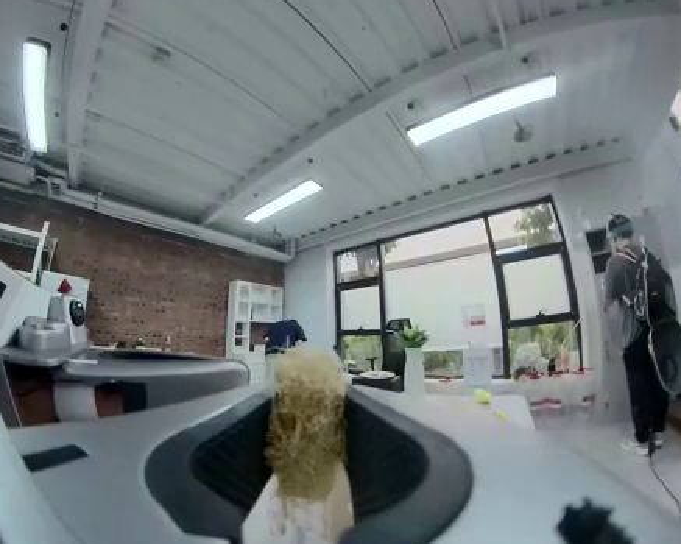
Input: Which is further off, the surface at <186, 345> or the surface at <407, 139>?
Output: the surface at <186, 345>
Input: Taking 63 cm as the threshold, is the surface at <435, 125> beyond it from the camera?
Output: yes
Input: Report the depth value at the surface at <222, 172>.
Output: ~246 cm
